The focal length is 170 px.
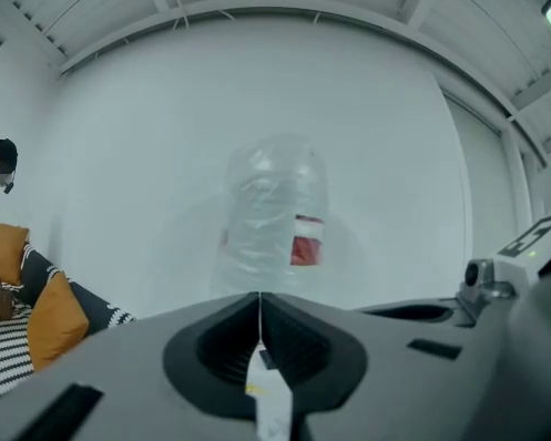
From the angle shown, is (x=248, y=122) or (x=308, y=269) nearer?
(x=308, y=269)

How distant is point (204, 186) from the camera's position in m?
0.62

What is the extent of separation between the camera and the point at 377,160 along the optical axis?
0.65 m

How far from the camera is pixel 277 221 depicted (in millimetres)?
318

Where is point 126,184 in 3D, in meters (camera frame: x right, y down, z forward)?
(-0.710, -0.167, 0.619)

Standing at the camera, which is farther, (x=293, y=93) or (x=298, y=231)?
(x=293, y=93)

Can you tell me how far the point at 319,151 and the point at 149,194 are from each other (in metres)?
0.76

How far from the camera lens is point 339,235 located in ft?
2.01

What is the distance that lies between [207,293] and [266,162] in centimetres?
52.2

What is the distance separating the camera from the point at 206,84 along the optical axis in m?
0.68

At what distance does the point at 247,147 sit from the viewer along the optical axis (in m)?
0.35

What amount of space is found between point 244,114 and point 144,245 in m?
0.73

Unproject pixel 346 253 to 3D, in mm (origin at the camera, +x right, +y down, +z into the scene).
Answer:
(266, 124, 604)

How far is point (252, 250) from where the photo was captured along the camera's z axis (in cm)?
31.7

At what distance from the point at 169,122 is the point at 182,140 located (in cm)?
15.7

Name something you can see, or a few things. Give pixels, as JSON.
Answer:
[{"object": "big clear water bottle", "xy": [276, 219]}]

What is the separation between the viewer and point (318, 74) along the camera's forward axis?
0.70 m

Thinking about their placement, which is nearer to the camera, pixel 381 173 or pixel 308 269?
pixel 308 269
